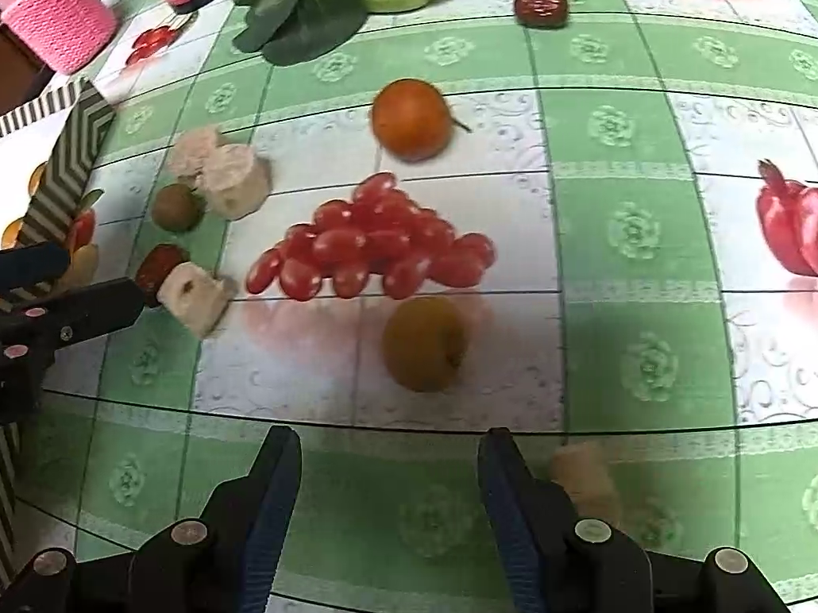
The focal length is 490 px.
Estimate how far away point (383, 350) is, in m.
0.151
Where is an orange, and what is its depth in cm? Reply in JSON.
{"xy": [411, 117], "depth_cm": 16.5}
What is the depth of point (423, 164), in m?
0.187
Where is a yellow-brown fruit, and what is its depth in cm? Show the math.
Position in the image: (424, 341)
Opposite edges: (421, 391), (428, 296)
Size in pixels = √((428 - 421)² + (391 - 296)²) = 95 px
Physical size ≈ 2.8 cm
Distance from the camera = focal length · physical size / size in pixels = 490 · 2.8 / 95 = 14.4 cm
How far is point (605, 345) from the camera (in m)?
0.144
